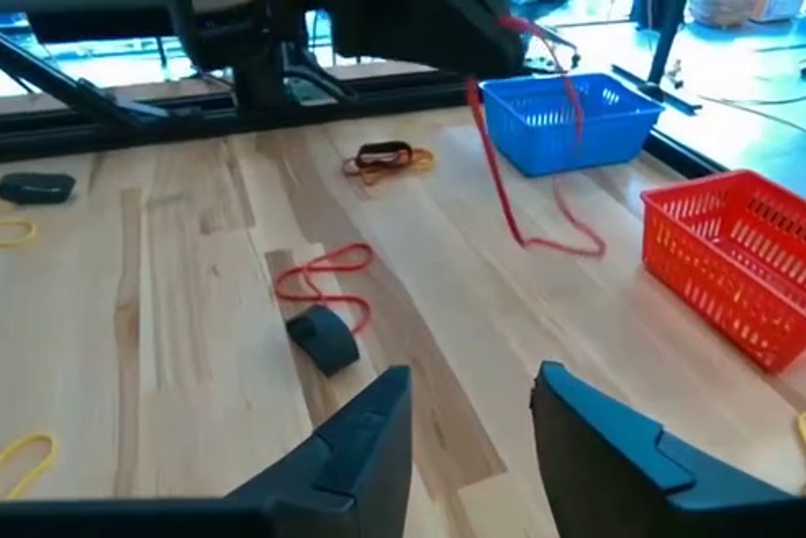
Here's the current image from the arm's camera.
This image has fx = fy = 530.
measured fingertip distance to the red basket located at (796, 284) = 0.38 m
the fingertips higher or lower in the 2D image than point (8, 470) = higher
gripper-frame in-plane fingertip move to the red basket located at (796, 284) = 0.26 m right and 0.07 m down
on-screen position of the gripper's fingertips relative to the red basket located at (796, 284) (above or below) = below
